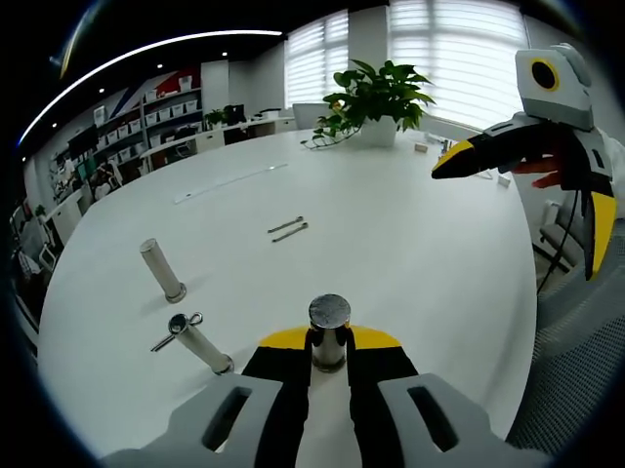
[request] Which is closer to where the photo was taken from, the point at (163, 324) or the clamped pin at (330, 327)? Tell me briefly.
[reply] I'd say the clamped pin at (330, 327).
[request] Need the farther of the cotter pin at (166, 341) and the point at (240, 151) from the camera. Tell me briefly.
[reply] The point at (240, 151), it's more distant.
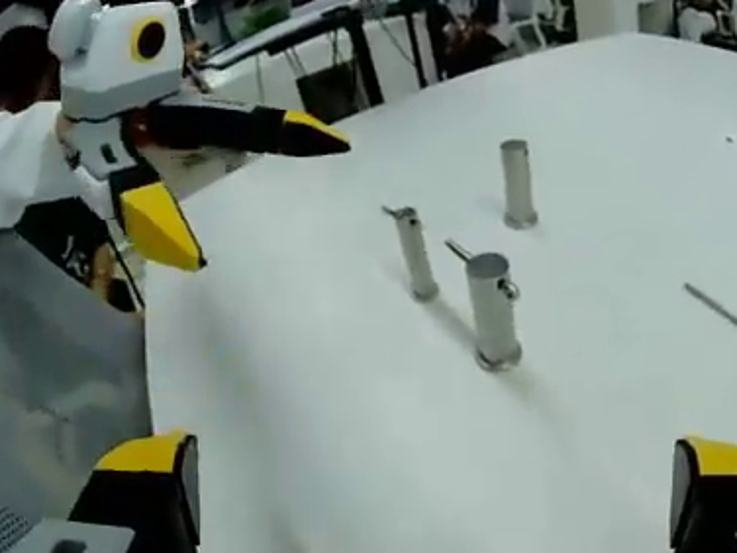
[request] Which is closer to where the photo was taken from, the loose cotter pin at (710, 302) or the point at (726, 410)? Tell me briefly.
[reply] I'd say the point at (726, 410).
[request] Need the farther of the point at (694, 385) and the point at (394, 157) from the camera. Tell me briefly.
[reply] The point at (394, 157), it's more distant.
